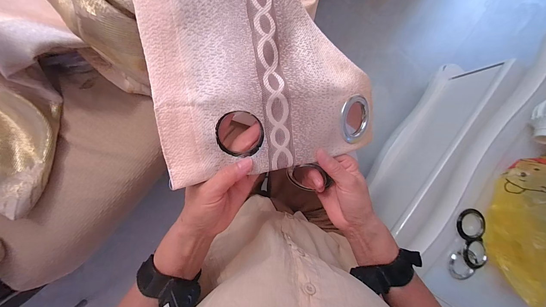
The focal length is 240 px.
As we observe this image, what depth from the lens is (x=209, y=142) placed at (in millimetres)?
243

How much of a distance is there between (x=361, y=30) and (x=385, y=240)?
855 mm

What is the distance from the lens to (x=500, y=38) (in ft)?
2.985

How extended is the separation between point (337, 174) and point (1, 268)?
569 mm

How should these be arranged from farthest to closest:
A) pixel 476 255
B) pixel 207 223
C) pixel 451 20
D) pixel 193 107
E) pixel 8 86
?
pixel 451 20
pixel 476 255
pixel 8 86
pixel 207 223
pixel 193 107

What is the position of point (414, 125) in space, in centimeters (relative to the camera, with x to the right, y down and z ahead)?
(46.6, -9.2, 79.7)

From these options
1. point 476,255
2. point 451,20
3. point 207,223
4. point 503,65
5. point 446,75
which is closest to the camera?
point 207,223

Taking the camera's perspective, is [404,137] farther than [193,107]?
Yes

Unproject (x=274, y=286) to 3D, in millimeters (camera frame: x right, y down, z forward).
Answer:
(1, 124, 225)

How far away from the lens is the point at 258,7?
0.248m

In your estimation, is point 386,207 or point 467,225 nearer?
point 467,225

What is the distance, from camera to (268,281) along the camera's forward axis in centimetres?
22.8

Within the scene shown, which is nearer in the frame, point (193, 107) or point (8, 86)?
point (193, 107)

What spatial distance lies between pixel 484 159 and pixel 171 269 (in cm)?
59.7

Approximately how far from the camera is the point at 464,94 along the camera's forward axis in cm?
71.4

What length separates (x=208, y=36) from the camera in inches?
9.41

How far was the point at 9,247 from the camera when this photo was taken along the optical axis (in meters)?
0.404

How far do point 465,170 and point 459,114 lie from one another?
0.793ft

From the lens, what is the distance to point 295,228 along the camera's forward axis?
14.59 inches

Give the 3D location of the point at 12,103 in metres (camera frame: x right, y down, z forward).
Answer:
(-0.408, -0.079, 0.378)

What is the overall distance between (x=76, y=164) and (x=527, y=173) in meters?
0.810

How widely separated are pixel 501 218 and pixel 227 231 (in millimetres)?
513

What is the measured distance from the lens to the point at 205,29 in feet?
0.781
